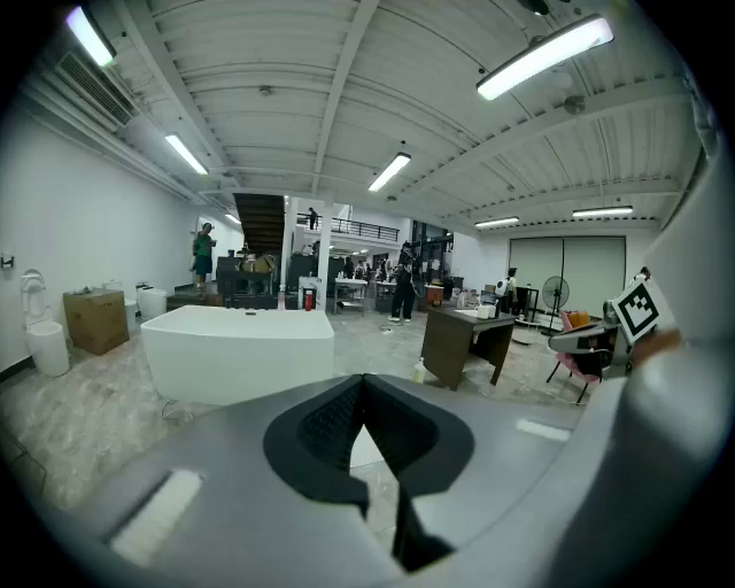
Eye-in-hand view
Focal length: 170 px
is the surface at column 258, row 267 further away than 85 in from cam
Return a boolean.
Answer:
true
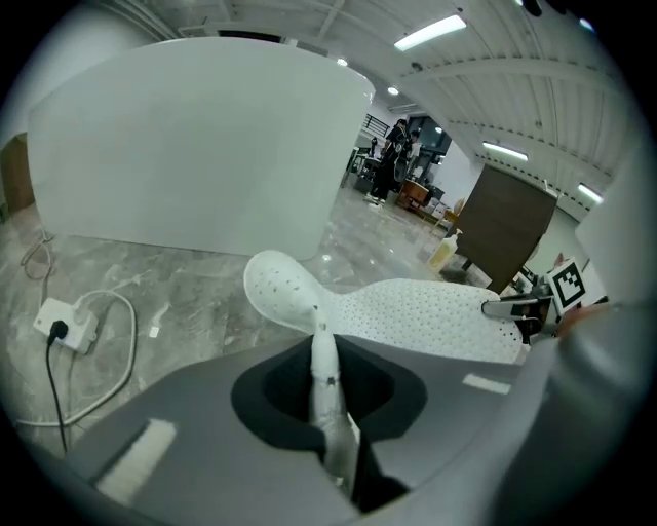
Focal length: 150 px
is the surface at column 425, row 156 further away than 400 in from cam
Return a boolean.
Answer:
false
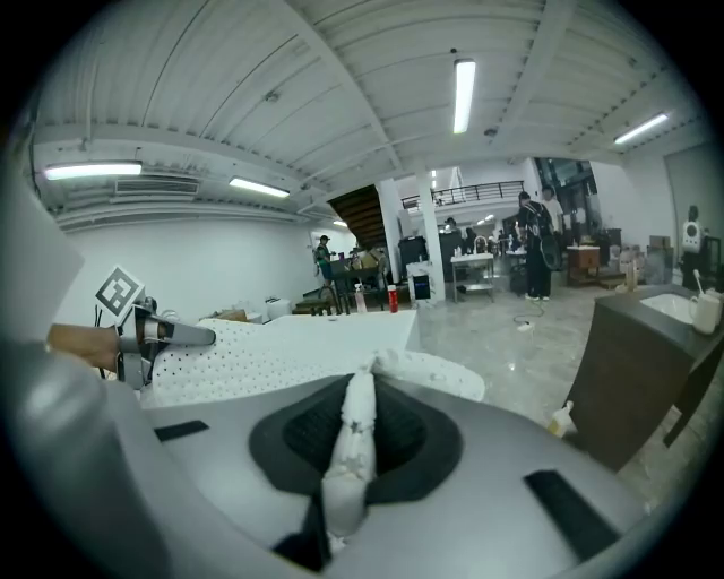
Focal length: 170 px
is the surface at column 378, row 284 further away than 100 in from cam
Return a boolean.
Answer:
true
